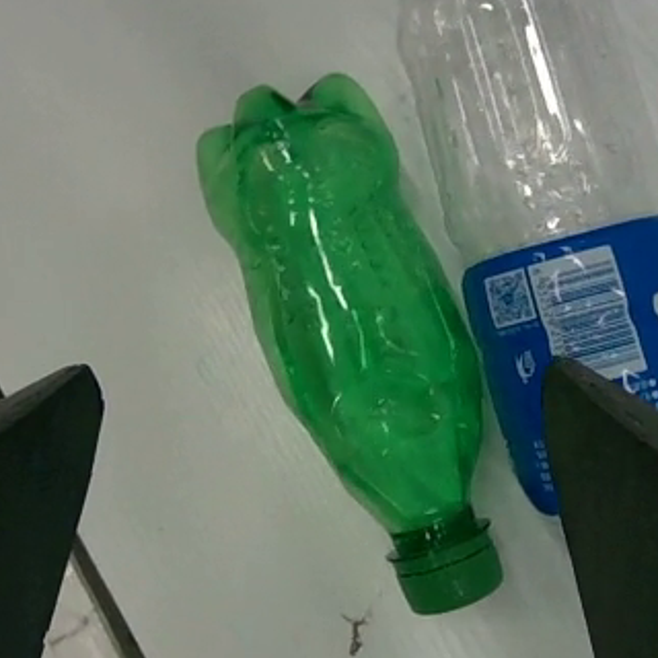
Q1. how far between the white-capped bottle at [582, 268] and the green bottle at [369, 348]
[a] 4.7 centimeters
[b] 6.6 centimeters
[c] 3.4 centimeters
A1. b

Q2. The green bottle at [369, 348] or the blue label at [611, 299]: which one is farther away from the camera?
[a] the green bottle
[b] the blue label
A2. a

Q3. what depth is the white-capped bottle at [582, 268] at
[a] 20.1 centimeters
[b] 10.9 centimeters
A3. a

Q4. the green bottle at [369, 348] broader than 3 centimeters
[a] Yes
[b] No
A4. a

